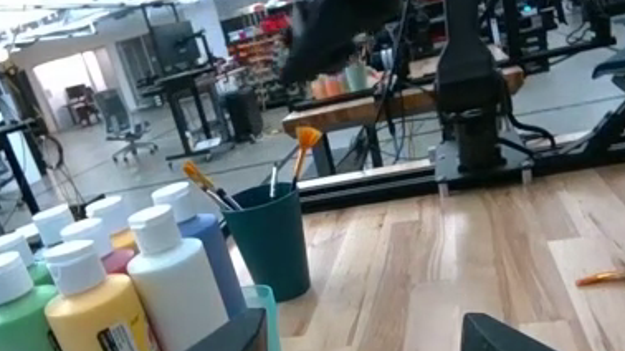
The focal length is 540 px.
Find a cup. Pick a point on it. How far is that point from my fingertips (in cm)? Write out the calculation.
Where the fingertips would meet: at (372, 344), depth ≈ 11.0 cm
Cup: at (273, 242), depth ≈ 47.9 cm
Forward = object depth - fingertip depth = 47.9 - 11.0 = 36.9 cm
Right of the fingertips ≈ -5.4 cm
Down from the fingertips ≈ -2.7 cm
Straight-line distance = √(forward² + right² + down²) = √(36.9² + (-5.4)² + (-2.7)²) = 37.4 cm
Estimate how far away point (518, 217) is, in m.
0.520
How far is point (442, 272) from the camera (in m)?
0.459
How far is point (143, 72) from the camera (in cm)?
432.9
